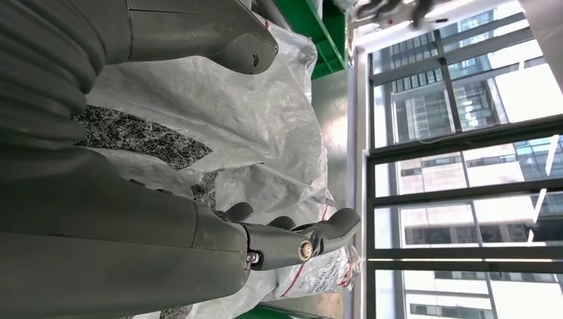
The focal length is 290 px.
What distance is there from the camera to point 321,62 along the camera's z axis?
59.2cm

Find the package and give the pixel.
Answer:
[218, 126]
